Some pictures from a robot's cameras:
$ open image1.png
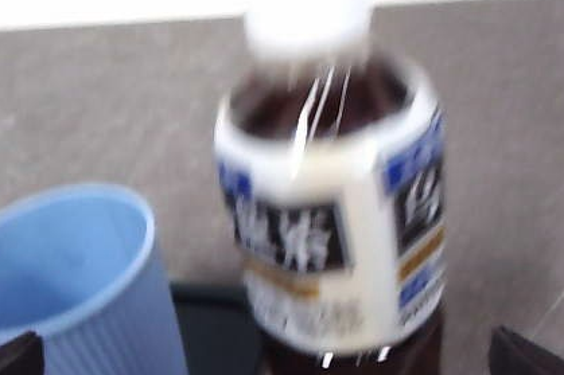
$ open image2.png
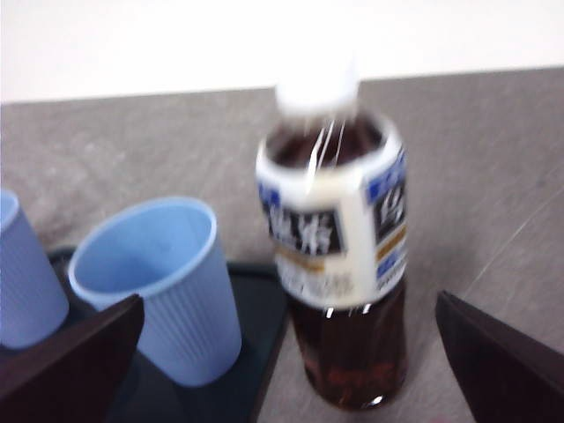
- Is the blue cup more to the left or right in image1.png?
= left
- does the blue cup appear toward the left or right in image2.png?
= left
